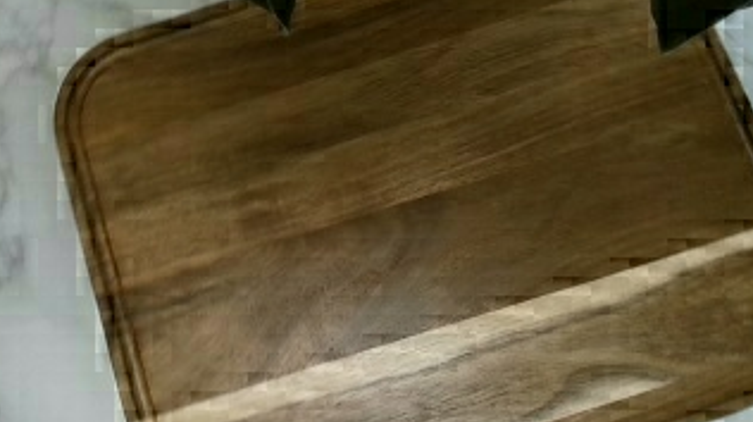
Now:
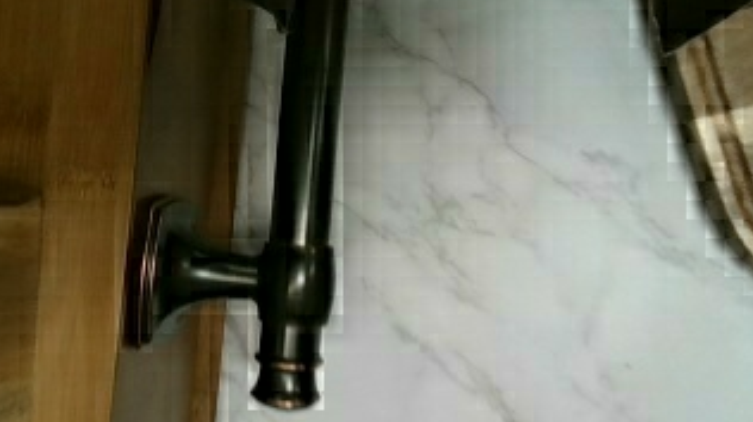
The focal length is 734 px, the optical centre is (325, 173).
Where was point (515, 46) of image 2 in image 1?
[19, 365]
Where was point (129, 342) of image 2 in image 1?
out of view
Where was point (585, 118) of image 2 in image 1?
[69, 421]
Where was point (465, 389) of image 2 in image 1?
out of view
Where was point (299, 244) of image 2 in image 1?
out of view
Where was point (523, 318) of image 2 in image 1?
out of view
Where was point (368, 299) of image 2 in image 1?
out of view
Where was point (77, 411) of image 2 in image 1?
out of view
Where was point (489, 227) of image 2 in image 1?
out of view
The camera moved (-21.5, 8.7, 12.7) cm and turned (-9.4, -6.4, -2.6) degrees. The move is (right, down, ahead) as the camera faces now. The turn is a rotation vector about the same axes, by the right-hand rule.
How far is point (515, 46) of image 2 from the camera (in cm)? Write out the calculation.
Same point in image 1: (19, 365)
Lens distortion: small
Without the rotation = (19, 365) rotated by (9.4, 6.4, 2.6) degrees = (113, 224)
Parallax in x = 113 − 515 = -402 px
Pixels from centre = 113 − 325 = -212 px
Depth = (focal length × move right − pixels from centre × move ahead) / parallax = (734 × (-21.5) − (-212) × 12.7) / (-402) = (-15781 − (-2692.4)) / (-402) = -13088.6 / (-402) = 32.6 cm
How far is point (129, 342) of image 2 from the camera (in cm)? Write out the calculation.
Same point in image 1: out of view, so can't triangulate
Estimated depth ≈ 23.4 cm
